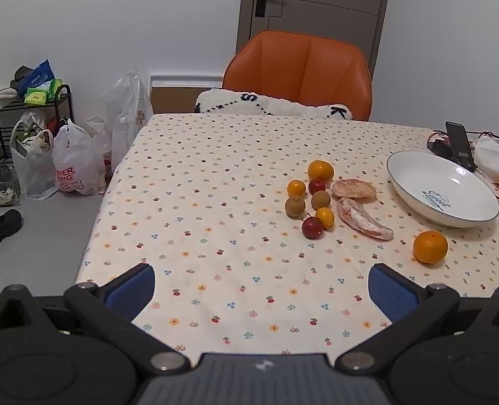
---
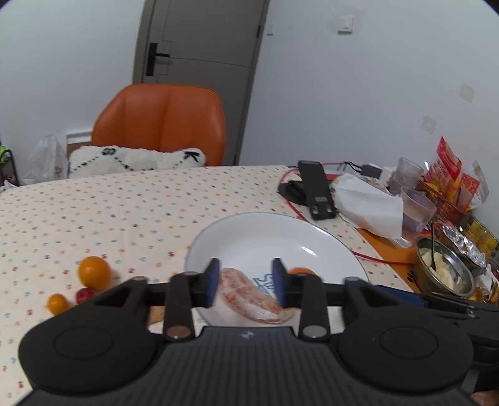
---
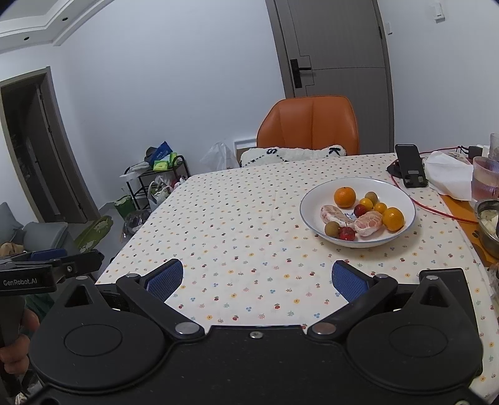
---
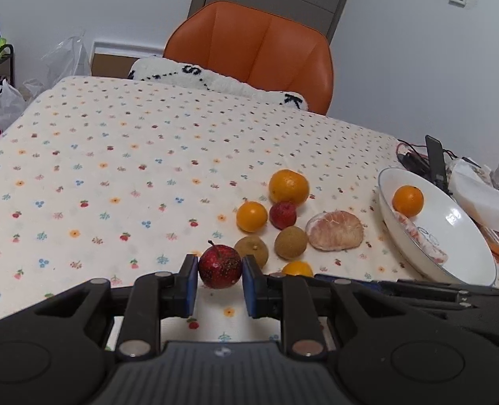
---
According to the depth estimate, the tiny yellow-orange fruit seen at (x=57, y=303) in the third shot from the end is 15.3 cm from the camera.
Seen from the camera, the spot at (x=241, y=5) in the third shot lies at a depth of 130.9 cm.
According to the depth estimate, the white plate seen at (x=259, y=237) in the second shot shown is 30.2 cm from the camera.
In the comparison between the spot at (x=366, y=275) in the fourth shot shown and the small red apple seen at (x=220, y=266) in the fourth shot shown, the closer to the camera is the small red apple seen at (x=220, y=266) in the fourth shot shown.
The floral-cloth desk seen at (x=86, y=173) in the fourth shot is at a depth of 23.0 cm.
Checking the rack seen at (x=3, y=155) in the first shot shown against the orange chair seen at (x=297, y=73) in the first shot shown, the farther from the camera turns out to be the rack.
